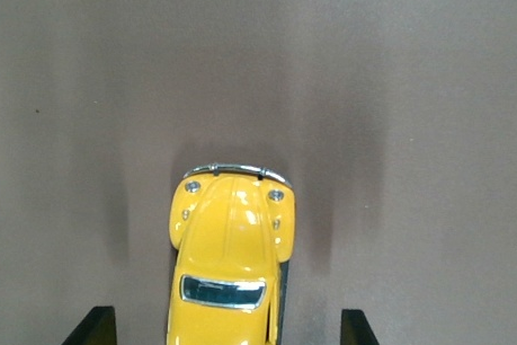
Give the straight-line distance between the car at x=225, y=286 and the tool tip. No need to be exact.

The gap is 2 cm.

